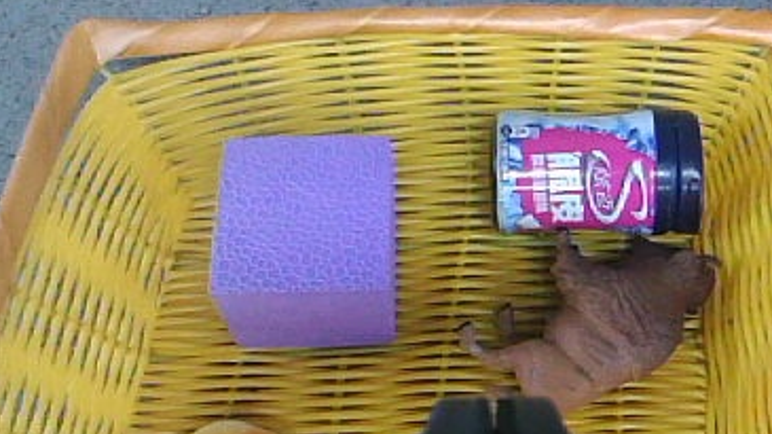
What is the true length of the small jar at column 610, row 172, not its size in pixels? Answer in m. Number only.
0.077
Grasp planning: width of the purple block at column 303, row 240? Answer in m. Number only.
0.061
